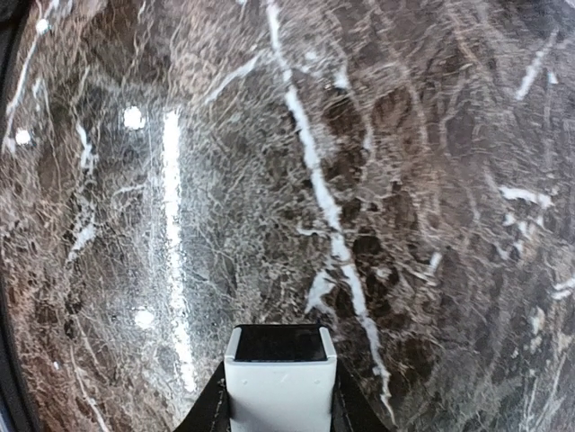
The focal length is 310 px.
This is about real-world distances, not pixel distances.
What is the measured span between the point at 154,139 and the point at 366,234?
0.108 m

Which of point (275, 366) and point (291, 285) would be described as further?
point (291, 285)

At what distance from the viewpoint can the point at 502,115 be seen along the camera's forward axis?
12.5 centimetres

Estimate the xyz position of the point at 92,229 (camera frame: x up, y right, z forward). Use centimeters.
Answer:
(-0.7, -9.7, 14.0)

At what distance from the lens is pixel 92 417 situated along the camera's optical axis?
0.463ft

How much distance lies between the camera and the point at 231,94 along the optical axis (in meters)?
0.135

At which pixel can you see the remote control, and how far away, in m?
(280, 382), 0.071 m

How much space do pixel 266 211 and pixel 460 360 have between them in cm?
12.5

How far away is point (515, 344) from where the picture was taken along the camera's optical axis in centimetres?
12.5

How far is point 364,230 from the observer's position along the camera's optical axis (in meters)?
0.131

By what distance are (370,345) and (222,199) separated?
0.314 feet

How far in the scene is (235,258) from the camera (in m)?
0.135

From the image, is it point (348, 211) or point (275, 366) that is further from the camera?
point (348, 211)

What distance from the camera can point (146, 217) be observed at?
13.8 cm

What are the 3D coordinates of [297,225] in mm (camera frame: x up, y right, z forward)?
(-4, 8, 133)

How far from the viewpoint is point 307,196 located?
13.3 cm

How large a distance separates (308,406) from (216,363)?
7.7 centimetres
